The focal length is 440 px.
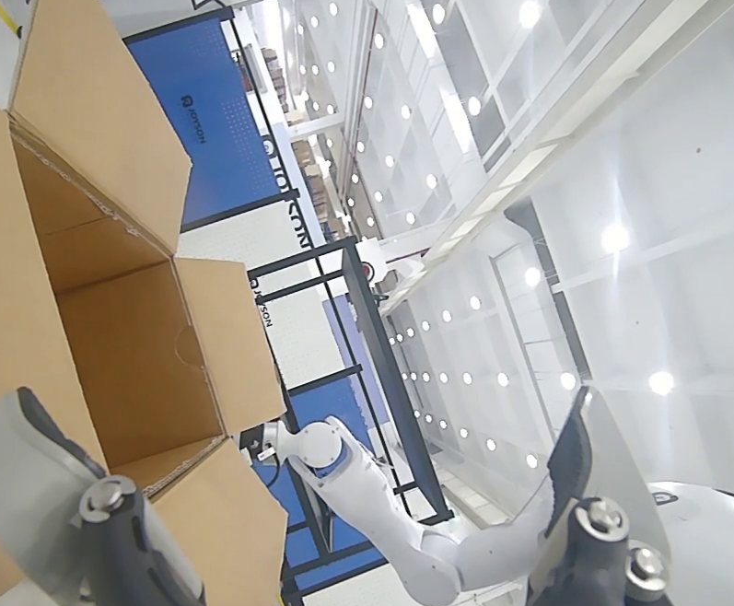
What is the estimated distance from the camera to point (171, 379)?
51.7cm

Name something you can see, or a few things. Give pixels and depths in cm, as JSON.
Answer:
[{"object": "box", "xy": [101, 294], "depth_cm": 52.4}]

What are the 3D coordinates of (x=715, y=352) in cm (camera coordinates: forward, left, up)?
(432.6, -351.1, -47.5)

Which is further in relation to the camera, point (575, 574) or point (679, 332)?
point (679, 332)

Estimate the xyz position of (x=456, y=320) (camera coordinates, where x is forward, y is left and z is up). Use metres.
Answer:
(7.293, -1.464, -0.299)

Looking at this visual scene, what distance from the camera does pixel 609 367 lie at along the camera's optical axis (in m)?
5.435

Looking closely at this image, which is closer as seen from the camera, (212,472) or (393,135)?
(212,472)

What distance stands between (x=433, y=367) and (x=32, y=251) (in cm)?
727.4

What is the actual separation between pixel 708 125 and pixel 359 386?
404.0 centimetres

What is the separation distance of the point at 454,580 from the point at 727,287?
4896 mm

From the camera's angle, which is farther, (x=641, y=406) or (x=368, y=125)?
(x=368, y=125)

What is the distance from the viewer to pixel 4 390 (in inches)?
5.81

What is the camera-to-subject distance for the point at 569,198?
5.654 m

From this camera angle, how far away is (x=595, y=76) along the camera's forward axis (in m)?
4.342

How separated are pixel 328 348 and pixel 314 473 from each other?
261.5cm

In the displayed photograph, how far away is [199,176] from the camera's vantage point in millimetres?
3423

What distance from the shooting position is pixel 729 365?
421.2 centimetres

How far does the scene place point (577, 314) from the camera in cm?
573.5
